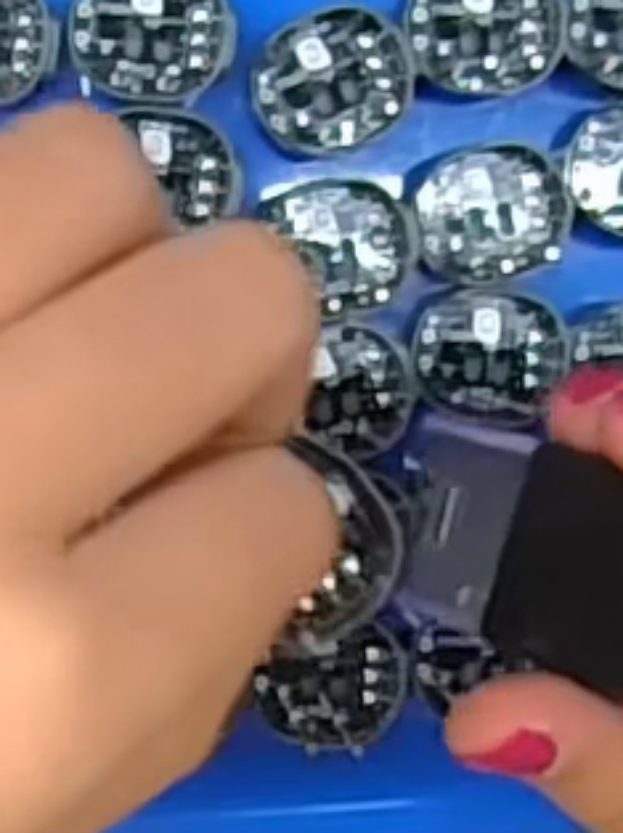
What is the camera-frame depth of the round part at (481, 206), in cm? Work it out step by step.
Edges: (411, 213), (571, 213)
Physical size across the view ~ 2.9 cm
Apparent size = 571 - 411 = 160 px
Focal length ~ 1580 px
Distance = focal length * physical size / apparent size = 1580 * 2.9 / 160 = 28.6 cm
